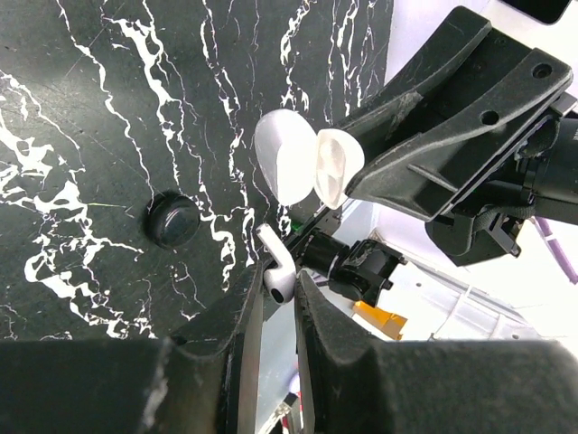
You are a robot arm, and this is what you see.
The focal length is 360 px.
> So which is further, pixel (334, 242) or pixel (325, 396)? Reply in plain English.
Pixel (334, 242) is the farther one.
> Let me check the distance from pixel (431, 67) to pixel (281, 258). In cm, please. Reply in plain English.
About 14.0 cm apart.
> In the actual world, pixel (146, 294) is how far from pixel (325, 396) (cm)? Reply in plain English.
They're about 33.6 cm apart.
